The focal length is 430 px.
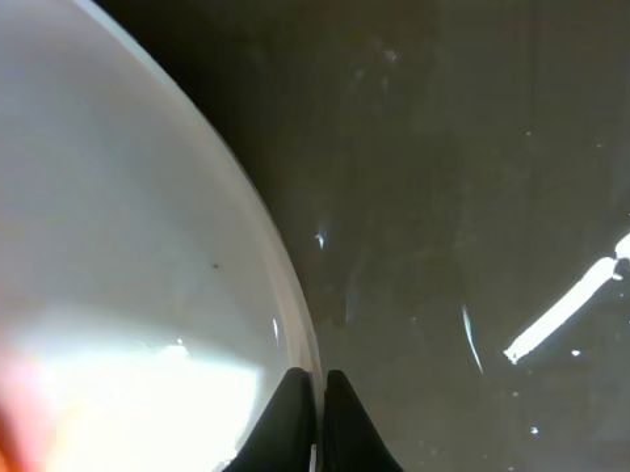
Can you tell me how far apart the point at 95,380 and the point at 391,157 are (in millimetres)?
101

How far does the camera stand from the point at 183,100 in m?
0.089

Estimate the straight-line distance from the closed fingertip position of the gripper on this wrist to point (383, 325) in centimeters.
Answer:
2.7

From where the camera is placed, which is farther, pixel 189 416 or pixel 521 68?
pixel 189 416

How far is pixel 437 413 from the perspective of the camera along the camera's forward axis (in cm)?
12.1

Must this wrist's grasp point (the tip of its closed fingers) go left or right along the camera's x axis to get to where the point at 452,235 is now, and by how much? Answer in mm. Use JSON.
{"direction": "right", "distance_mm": 32}

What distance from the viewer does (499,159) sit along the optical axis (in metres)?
0.092

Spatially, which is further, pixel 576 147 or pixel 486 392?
pixel 486 392

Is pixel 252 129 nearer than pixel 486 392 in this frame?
Yes

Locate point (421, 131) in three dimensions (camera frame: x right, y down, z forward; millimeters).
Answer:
(23, -22, 91)

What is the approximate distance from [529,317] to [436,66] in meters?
0.066

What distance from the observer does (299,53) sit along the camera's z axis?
0.087 metres

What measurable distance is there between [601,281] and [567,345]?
0.019 m

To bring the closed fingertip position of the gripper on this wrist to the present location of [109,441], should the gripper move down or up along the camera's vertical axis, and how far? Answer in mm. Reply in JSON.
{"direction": "down", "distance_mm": 28}

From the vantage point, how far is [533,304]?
10.5 cm

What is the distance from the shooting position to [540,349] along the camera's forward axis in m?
0.111

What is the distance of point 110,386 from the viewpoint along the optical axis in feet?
0.390

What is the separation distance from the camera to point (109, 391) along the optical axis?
120 millimetres

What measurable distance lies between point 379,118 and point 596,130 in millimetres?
45

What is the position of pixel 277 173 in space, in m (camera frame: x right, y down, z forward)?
(-0.008, -0.014, 0.097)

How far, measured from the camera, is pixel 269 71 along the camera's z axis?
89 millimetres

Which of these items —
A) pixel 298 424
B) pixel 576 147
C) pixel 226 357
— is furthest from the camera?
pixel 226 357

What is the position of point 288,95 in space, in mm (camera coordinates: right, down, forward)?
(-6, -30, 90)

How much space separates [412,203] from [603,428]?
0.289ft

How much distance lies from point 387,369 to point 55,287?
8.9cm

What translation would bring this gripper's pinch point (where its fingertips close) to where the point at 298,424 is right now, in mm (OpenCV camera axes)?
(-3, -4, -25)

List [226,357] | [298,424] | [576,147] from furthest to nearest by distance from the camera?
[226,357] > [576,147] > [298,424]
